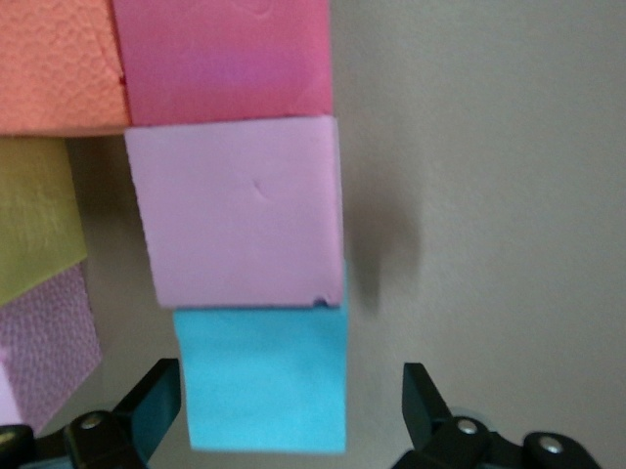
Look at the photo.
how wide would u say the light blue block @ (264, 381) is
Give it in centimeters.
The width of the light blue block @ (264, 381) is 6.0 centimetres.
Could you estimate how far the orange block @ (59, 63) is from the camera? Give it in centimeters.
The orange block @ (59, 63) appears at a camera distance of 10.7 centimetres.
Camera-wise, the red block @ (220, 59) or the light blue block @ (264, 381), which is closer?
Between the red block @ (220, 59) and the light blue block @ (264, 381), the lens is nearest to the red block.
How far apart are the red block @ (220, 59) and the pink block @ (240, 220) in real space, point to point? Give it in centimeters.
Measured in 3D, the distance from the red block @ (220, 59) to the pink block @ (240, 220) is 4.6 centimetres.
